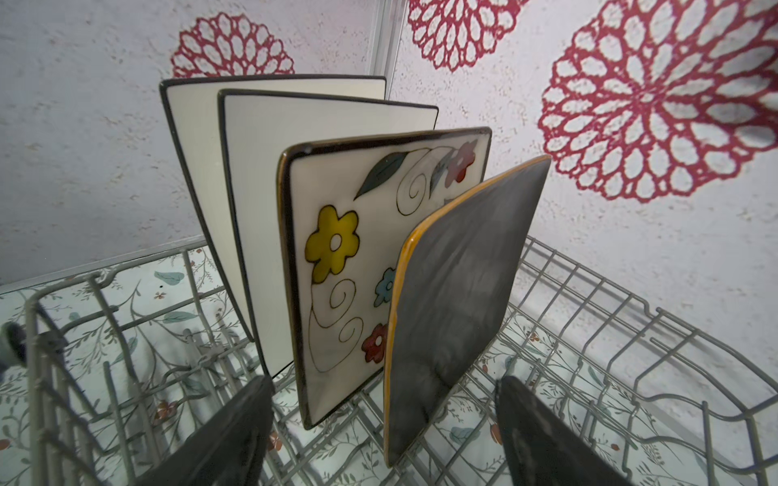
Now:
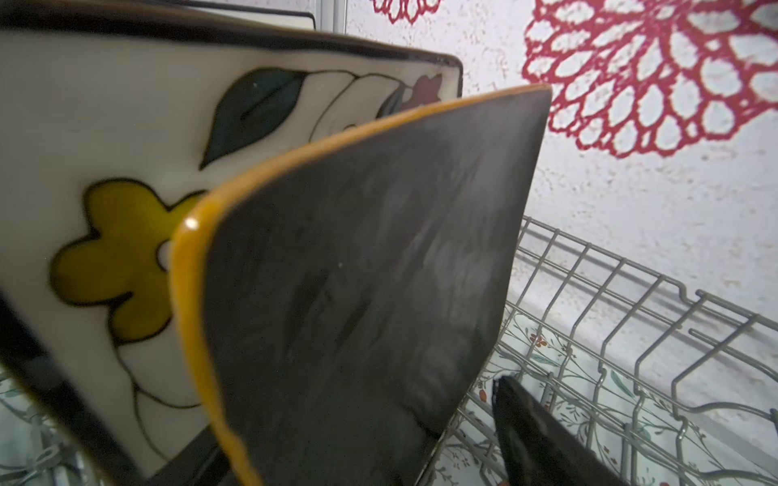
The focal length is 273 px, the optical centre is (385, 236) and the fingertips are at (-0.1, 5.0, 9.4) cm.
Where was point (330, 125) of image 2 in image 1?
[411, 175]
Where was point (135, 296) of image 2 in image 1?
[321, 261]
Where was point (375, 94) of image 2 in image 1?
[437, 156]
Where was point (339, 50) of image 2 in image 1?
[426, 138]
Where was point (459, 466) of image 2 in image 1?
[464, 410]
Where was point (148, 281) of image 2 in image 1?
[326, 254]
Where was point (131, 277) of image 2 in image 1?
[322, 251]
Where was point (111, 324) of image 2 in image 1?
[313, 273]
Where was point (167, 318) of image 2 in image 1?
[326, 274]
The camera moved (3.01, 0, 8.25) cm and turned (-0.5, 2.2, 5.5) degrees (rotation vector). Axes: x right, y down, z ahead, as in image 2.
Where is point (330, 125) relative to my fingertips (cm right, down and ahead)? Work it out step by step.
Same point in image 1: (411, 175)
Lens distortion: small
Corrected for the turn = (411, 175) rotated by (0.5, -2.2, -5.5) degrees = (394, 171)
Shift in x = 394 - 330 = 64 px
Pixels from centre = 394 - 385 = 9 px
Depth = (focal length · move right - pixels from centre · move ahead) / shift = (273 · 3.01 - 9 · 8.25) / 64 = (821.73 - 74.25) / 64 = 747.48 / 64 = 11.7 cm
Right of the camera ≈ -2.4 cm
Down from the camera ≈ -4.5 cm
Offset = (right, down, depth) - fingertips = (-2.4, -4.5, 11.7) - (-0.1, 5.0, 9.4) = (-2.3, -9.5, 2.3) cm
Would closing now pinch that exact spot? no
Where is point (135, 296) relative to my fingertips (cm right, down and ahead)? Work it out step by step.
Same point in image 1: (321, 261)
Lens distortion: small
Corrected for the turn = (321, 261) rotated by (0.5, -2.2, -5.5) degrees = (313, 265)
Shift in x = 313 - 135 = 178 px
Pixels from centre = 313 - 385 = -72 px
Depth = (focal length · move right - pixels from centre · move ahead) / shift = (273 · 3.01 - (-72) · 8.25) / 178 = (821.73 - (-594)) / 178 = 1415.73 / 178 = 8.0 cm
Right of the camera ≈ -7.3 cm
Down from the camera ≈ 1.6 cm
Offset = (right, down, depth) - fingertips = (-7.3, 1.6, 8.0) - (-0.1, 5.0, 9.4) = (-7.2, -3.4, -1.4) cm
Would closing now pinch that exact spot? no
